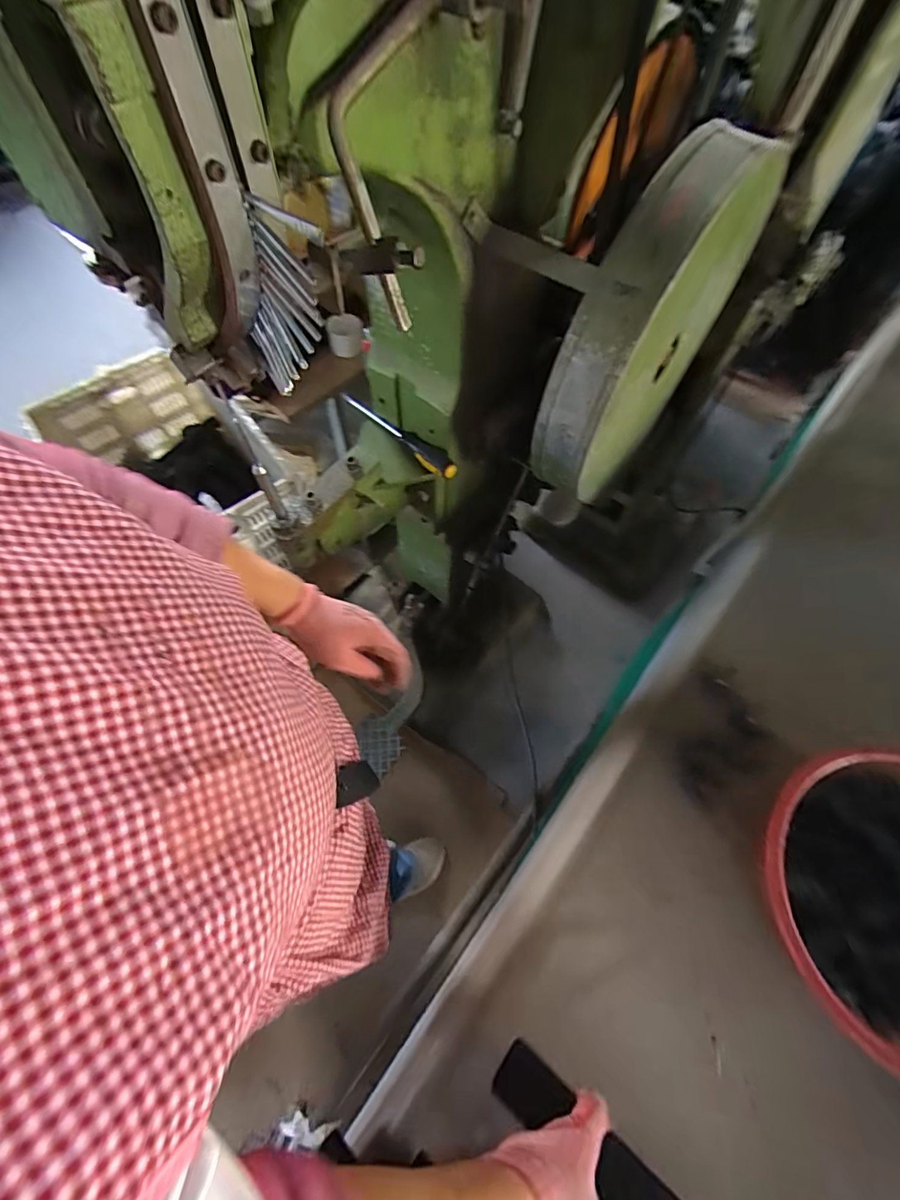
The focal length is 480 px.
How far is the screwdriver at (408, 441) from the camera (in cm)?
76.1
